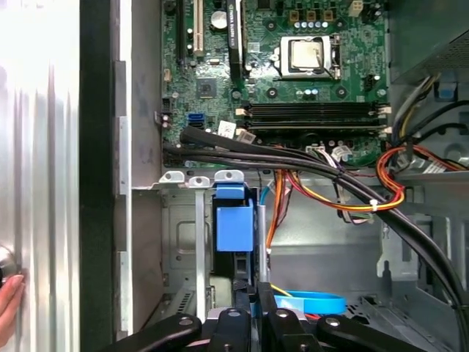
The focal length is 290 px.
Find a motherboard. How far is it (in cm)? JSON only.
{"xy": [264, 72], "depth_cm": 31.3}
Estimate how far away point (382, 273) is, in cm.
26.6
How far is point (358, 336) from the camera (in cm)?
9.6
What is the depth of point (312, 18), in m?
0.310
